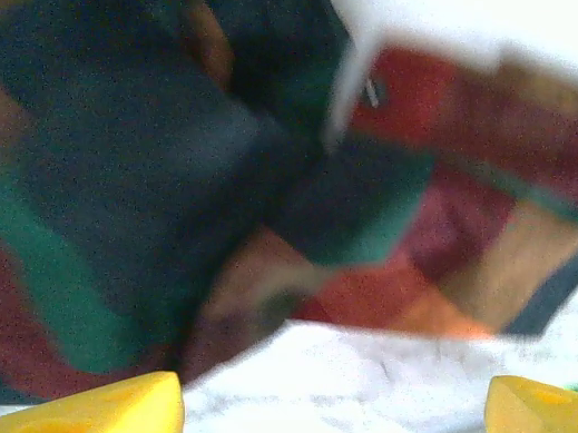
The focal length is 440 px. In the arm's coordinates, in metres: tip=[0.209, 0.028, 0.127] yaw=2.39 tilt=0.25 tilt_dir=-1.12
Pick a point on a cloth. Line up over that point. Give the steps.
Cloth: at (508, 165)
Where the gripper would land: (389, 243)
Offset right in the picture: about 0.044 m
Offset up in the picture: about 0.030 m
Picture right, in the arm's axes = (cos(yaw), sin(yaw)) = (cos(2.39), sin(2.39)) = (-0.731, 0.683)
Picture up, in the arm's axes = (-sin(yaw), cos(yaw)) = (-0.683, -0.731)
Move = offset right * picture right + offset up * picture up = 0.044 * (-0.731, 0.683) + 0.030 * (-0.683, -0.731) = (-0.053, 0.008) m
New position = tip + move = (0.209, 0.028) + (-0.053, 0.008) = (0.156, 0.036) m
Distance to move = sqrt((-0.053)^2 + 0.008^2) = 0.054 m
Lined up before moving (within 0.02 m)? 0.054 >= 0.02, so no
